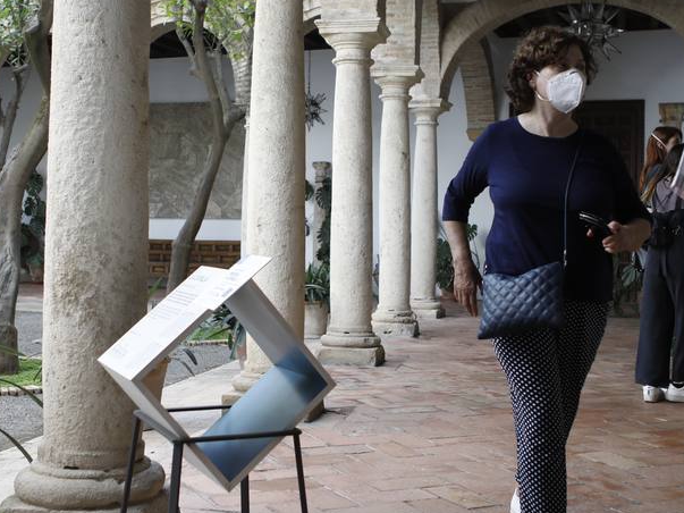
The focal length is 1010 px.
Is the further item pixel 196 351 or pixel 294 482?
pixel 196 351

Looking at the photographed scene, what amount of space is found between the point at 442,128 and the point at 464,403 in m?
12.1

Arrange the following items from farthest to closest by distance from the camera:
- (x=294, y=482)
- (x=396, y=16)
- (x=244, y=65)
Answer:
(x=244, y=65) > (x=396, y=16) > (x=294, y=482)

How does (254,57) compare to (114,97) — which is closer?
(114,97)

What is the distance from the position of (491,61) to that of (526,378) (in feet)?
44.7

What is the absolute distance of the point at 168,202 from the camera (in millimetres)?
20508

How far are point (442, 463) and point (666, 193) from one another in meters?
2.17

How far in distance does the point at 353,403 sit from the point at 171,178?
1478cm

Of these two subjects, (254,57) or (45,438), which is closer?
(45,438)

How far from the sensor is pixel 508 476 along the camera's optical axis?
440cm

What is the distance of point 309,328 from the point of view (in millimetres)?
9481

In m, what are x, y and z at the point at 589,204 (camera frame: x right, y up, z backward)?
(0.72, 0.15, -2.94)

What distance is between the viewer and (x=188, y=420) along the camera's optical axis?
18.5 ft

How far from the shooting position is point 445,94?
42.3 ft

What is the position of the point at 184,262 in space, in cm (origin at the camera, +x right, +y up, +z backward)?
(-168, -6, -1079)

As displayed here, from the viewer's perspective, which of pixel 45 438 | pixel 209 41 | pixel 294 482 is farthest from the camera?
pixel 209 41

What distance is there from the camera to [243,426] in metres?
2.96

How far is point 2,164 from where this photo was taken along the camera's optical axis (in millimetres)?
11016

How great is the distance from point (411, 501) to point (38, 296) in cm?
1544

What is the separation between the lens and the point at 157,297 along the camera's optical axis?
1510 cm

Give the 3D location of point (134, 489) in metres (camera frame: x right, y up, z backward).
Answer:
(-0.67, -0.75, -3.30)

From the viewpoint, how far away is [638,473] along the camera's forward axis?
4.44 meters

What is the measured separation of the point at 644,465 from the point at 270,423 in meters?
2.34
